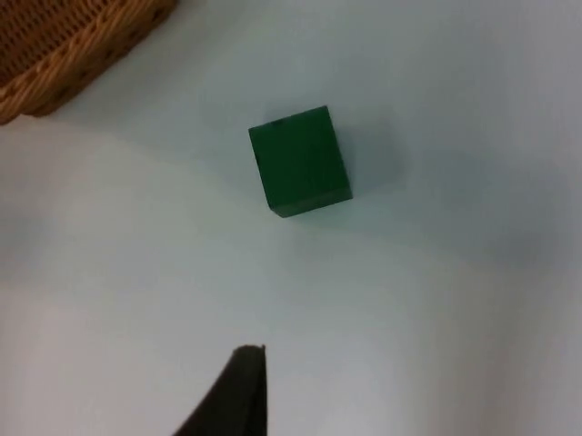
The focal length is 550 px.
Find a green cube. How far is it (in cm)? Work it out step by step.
Position in the image: (300, 163)
Edges: (260, 174), (339, 152)
Apparent span = √((339 - 260)² + (174 - 152)²) = 82 px
Actual span ≈ 4.8 cm
Distance = focal length · actual span / apparent span = 550 · 4.8 / 82 = 32.2 cm
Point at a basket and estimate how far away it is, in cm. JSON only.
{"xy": [49, 40], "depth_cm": 39.8}
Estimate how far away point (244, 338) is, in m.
0.366
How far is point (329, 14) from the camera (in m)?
0.383
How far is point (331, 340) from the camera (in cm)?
35.8
